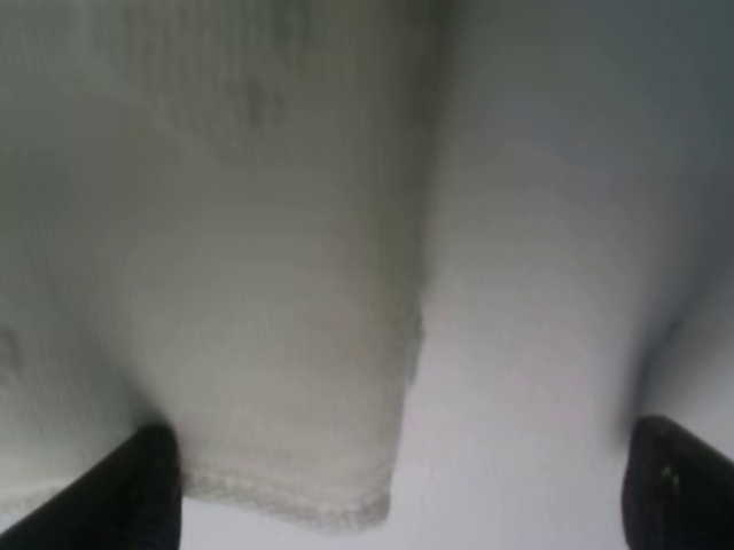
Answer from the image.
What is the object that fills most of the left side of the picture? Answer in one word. Cloth
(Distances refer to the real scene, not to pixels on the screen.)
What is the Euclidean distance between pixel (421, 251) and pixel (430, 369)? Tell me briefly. The distance is about 2.2 cm.
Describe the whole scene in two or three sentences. A blurry close-up shows a pale greyish fabric with a stitched-looking edge lying on a plain, light surface. Two dark gripper fingertips poke in at the bottom corners. Soft shadows fall across the view, and the upper right is darker.
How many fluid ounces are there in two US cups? 16 fluid ounces
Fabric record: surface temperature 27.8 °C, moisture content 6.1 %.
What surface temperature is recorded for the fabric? 27.8 °C
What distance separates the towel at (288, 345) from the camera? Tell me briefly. Roughly 11.4 cm from the viewpoint.
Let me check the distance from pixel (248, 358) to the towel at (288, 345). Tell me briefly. Roughly 0.7 cm.
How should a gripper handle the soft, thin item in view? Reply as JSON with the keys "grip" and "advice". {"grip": "gentle pinch", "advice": "Pinch a fold or edge, lift slowly, and avoid dragging it so it doesn't bunch up or snag."}
